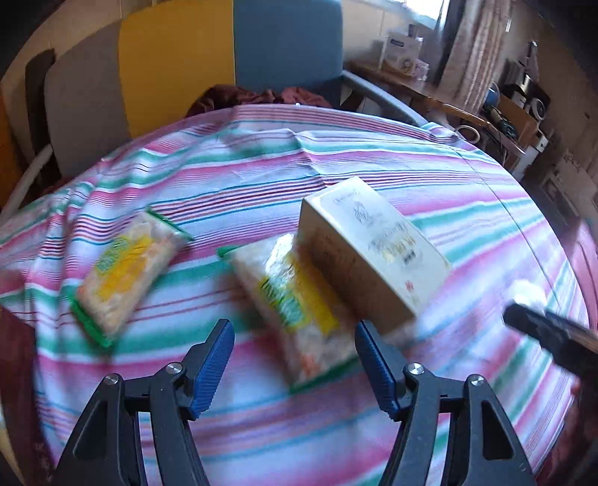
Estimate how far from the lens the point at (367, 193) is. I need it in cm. 14.7 centimetres.
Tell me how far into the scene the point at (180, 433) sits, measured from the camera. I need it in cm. 4.5 centimetres.
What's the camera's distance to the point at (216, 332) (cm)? 10.0 centimetres.
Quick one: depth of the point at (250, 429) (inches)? 4.2 inches.
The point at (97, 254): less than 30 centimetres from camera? Yes.
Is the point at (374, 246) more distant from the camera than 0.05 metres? Yes.
